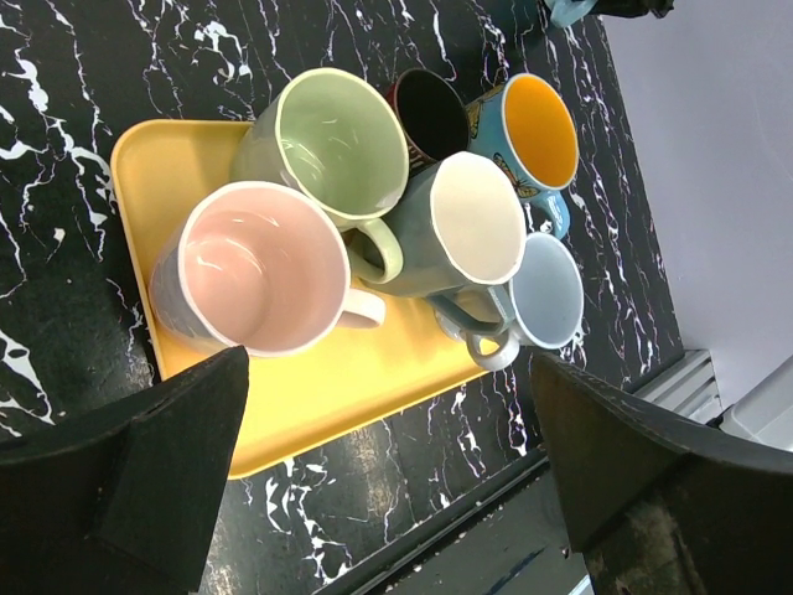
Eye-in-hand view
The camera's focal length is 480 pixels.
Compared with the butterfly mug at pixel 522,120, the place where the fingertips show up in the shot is lower.
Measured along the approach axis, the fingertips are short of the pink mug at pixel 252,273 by 13.4 centimeters.
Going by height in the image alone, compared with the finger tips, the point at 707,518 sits lower.
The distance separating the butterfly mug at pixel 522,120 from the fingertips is 29.9 centimeters.
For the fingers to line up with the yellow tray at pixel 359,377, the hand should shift 2.7 centimeters to the left.
